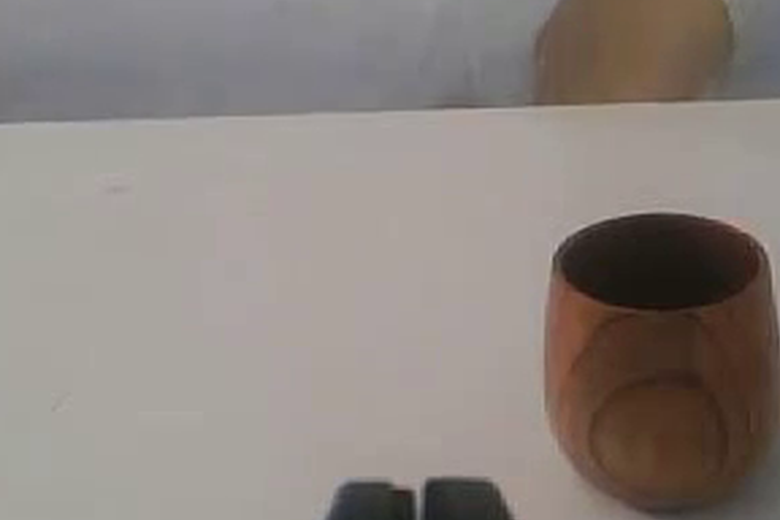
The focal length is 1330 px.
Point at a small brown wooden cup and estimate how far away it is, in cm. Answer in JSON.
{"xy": [659, 342], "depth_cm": 38.8}
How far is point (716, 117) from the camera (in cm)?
71.5
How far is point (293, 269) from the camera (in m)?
0.593
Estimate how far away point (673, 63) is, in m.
0.761
